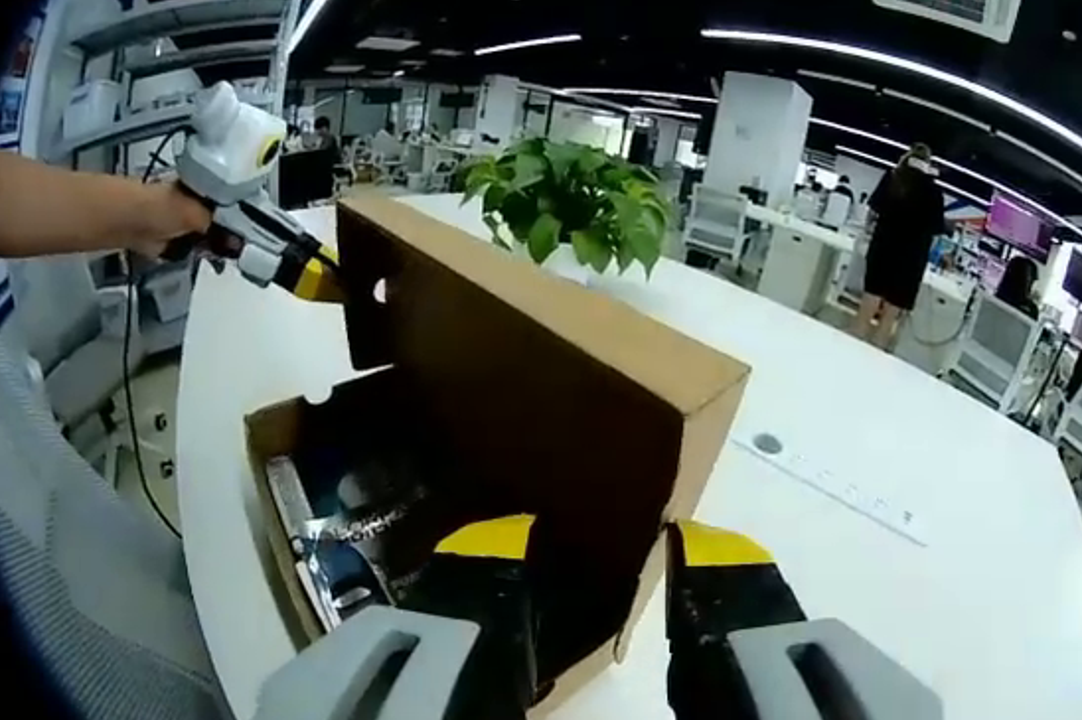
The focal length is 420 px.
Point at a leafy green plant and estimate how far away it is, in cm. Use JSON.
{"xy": [559, 192], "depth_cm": 61.5}
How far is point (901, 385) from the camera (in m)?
0.693
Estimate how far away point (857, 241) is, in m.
2.510
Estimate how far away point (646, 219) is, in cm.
67.2
